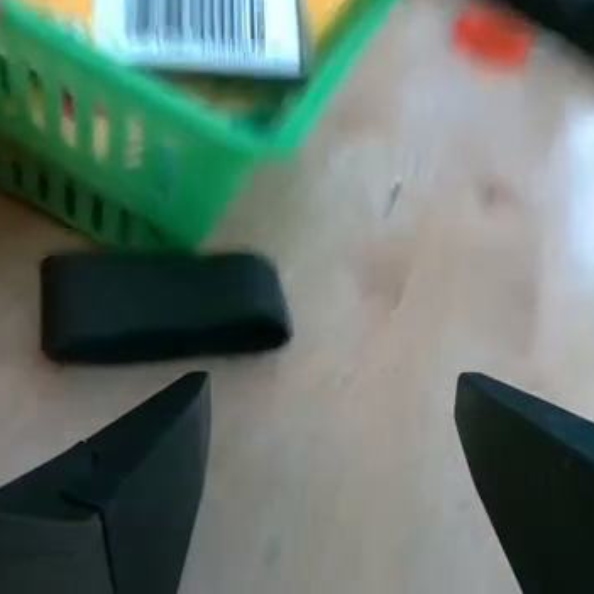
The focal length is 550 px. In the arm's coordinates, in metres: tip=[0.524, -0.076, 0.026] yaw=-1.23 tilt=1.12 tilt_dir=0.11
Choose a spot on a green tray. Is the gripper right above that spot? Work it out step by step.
Green tray: pixel (163, 137)
Where the gripper would land: (290, 436)
Offset right in the picture ≈ -0.046 m
Offset up in the picture ≈ 0.026 m
Picture right, in the arm's axes = (cos(yaw), sin(yaw)) = (cos(-1.23), sin(-1.23)) = (0.334, -0.942)
Picture up, in the arm's axes = (-sin(yaw), cos(yaw)) = (0.942, 0.334)
Move = offset right × picture right + offset up × picture up = -0.046 × (0.334, -0.942) + 0.026 × (0.942, 0.334) = (0.009, 0.052) m
New position = tip + move = (0.524, -0.076) + (0.009, 0.052) = (0.533, -0.024) m
Distance to move = √(0.009² + 0.052²) = 0.053 m
Lined up (within 0.02 m)? 0.053 ≥ 0.02, so no
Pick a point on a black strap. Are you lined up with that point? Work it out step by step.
Black strap: pixel (168, 303)
Where the gripper would land: (290, 436)
Offset right in the picture ≈ -0.035 m
Offset up in the picture ≈ 0.018 m
Picture right, in the arm's axes = (cos(yaw), sin(yaw)) = (cos(-1.23), sin(-1.23)) = (0.334, -0.942)
Picture up, in the arm's axes = (-sin(yaw), cos(yaw)) = (0.942, 0.334)
Move = offset right × picture right + offset up × picture up = -0.035 × (0.334, -0.942) + 0.018 × (0.942, 0.334) = (0.005, 0.039) m
New position = tip + move = (0.524, -0.076) + (0.005, 0.039) = (0.529, -0.037) m
Distance to move = √(0.005² + 0.039²) = 0.039 m
Lined up (within 0.02 m)? 0.039 ≥ 0.02, so no
